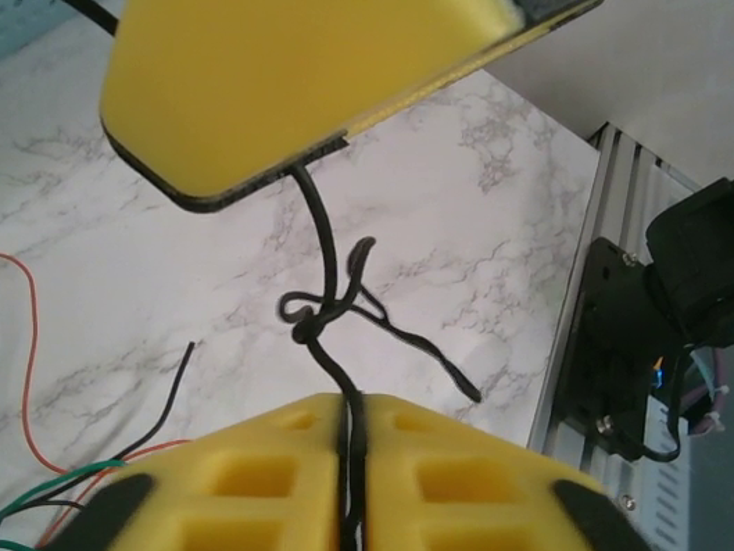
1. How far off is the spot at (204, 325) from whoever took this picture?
Close to 30.9 centimeters.
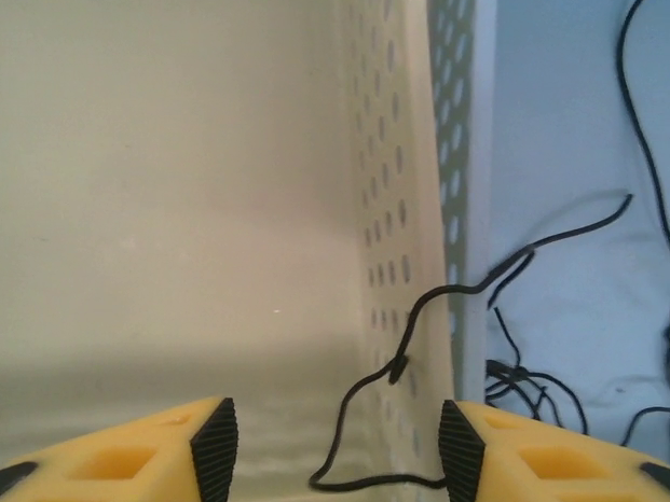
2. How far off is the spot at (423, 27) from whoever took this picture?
Close to 10.6 centimeters.
